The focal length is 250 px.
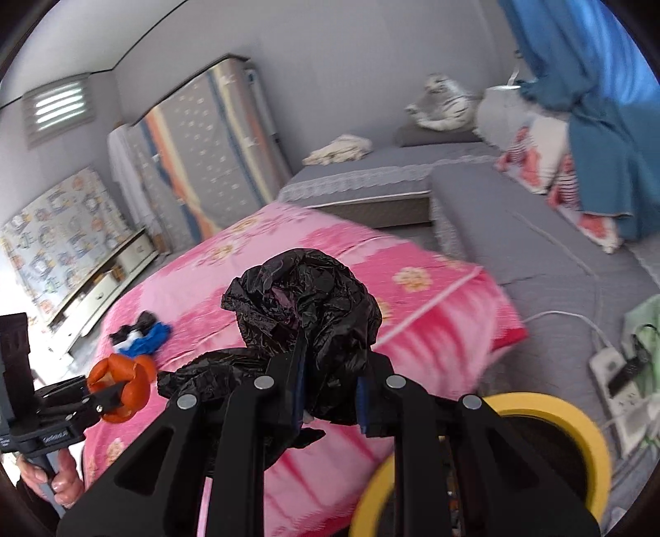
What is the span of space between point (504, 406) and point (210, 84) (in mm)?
2409

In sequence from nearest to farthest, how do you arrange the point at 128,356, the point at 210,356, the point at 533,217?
the point at 210,356 < the point at 128,356 < the point at 533,217

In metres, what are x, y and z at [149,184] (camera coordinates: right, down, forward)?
(-1.983, -0.924, 2.148)

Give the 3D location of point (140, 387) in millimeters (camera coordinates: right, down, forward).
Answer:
(-151, 94, 142)

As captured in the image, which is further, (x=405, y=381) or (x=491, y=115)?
(x=491, y=115)

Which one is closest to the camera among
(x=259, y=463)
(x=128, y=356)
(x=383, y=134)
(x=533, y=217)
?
(x=259, y=463)

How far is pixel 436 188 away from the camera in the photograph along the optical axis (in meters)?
1.075

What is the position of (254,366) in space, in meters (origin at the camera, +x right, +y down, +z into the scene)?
(-0.036, 0.046, 0.111)

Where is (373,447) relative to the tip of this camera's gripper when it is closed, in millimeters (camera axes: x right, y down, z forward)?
(45, 155, 90)

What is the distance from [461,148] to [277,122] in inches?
65.46

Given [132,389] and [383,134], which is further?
[383,134]

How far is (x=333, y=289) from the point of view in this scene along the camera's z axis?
0.126 meters

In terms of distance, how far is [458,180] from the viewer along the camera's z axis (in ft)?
3.179

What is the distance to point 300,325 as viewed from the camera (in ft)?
0.369

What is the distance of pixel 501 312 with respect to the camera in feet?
1.036

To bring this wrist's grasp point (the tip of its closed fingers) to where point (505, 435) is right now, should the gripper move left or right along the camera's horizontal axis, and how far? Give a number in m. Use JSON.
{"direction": "right", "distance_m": 0.047}

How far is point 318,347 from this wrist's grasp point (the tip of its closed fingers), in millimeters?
33

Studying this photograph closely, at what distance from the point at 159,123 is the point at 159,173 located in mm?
537

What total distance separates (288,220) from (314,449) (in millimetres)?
546

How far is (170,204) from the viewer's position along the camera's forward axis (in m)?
2.255

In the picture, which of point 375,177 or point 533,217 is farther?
point 375,177

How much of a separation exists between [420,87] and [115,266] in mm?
3582

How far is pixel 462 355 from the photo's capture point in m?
0.277

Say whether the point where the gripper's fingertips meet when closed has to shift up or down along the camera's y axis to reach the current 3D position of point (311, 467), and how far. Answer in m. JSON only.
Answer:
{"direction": "down", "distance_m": 0.160}

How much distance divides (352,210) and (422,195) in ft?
1.393

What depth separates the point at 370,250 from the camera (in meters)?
0.421

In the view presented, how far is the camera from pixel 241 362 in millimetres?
110
